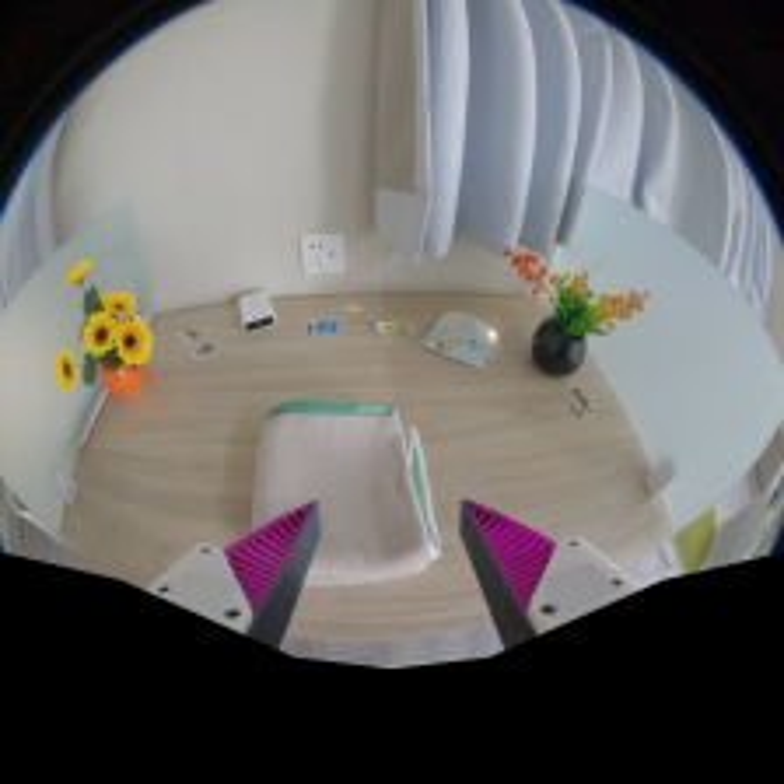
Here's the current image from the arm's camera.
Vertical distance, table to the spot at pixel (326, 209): 188 millimeters.
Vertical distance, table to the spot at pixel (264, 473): 22 millimeters.
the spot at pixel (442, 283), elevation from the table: 22 millimeters.
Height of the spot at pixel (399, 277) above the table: 35 millimeters.
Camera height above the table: 334 millimeters.
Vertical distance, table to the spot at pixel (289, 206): 202 millimeters.
